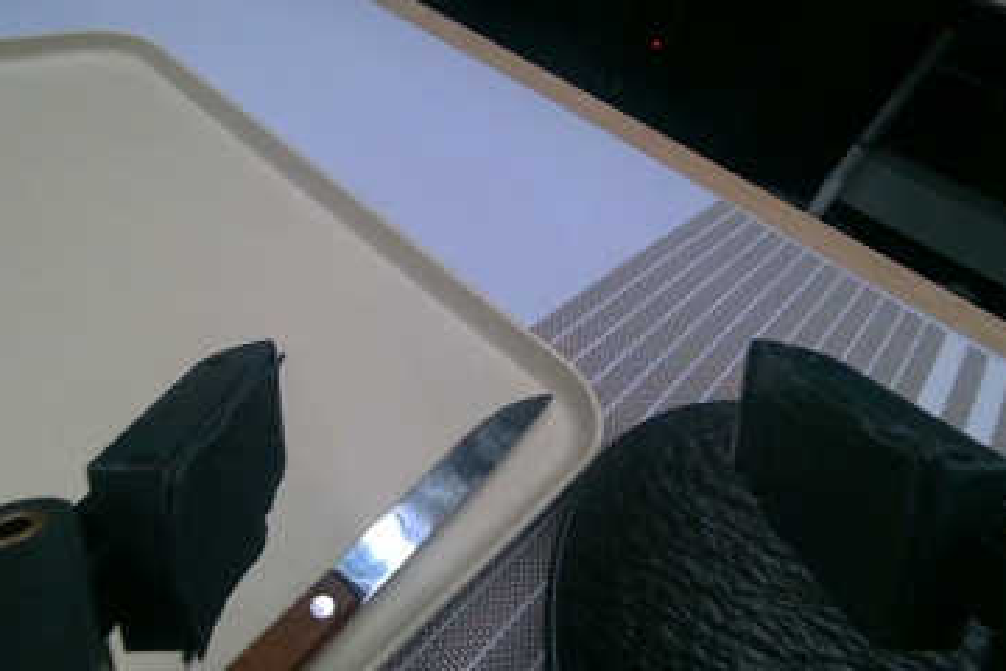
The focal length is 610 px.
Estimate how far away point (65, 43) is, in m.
0.351
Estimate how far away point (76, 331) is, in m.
0.218
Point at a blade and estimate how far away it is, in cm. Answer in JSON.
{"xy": [440, 493], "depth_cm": 19.7}
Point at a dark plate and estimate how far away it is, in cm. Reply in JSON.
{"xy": [683, 594], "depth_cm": 18.5}
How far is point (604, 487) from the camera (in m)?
0.194
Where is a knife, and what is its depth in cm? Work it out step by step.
Location: (353, 580)
Edge pixels: (378, 521), (409, 553)
Size in the image = sqrt((409 - 378)^2 + (553 - 521)^2) = 45 px
Actual size ≈ 1.3 cm
Distance = focal length * actual size / size in the image = 610 * 1.3 / 45 = 17.6 cm
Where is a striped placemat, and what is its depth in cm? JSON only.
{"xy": [725, 286], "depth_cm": 33.2}
